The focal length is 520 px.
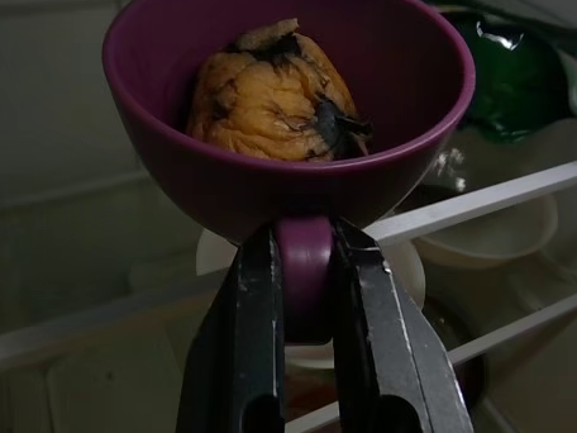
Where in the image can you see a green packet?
(534, 71)

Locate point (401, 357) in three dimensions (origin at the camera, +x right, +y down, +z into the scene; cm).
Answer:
(1.5, 1.9, 7.1)

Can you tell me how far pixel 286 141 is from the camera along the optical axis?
140mm

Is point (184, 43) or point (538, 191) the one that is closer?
point (184, 43)

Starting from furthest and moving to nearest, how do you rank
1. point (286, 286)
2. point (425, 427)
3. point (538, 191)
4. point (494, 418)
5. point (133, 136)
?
point (494, 418) > point (538, 191) > point (133, 136) > point (286, 286) > point (425, 427)

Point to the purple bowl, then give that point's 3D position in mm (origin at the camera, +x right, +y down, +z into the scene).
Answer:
(286, 188), at (0, -6, 103)

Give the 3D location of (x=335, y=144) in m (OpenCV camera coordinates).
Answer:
(0.013, -0.020, 0.145)

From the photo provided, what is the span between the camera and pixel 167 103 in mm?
157

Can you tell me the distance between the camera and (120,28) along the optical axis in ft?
0.423

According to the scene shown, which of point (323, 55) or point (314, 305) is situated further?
point (323, 55)

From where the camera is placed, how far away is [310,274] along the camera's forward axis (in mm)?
96

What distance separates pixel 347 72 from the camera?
0.579 feet

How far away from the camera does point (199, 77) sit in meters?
0.155

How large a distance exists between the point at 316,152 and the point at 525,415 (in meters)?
0.470

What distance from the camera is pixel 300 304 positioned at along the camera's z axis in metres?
0.096

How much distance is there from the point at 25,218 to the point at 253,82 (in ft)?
1.122

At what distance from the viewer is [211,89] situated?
0.149 metres

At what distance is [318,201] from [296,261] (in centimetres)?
1.8

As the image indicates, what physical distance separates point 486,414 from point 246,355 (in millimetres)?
529
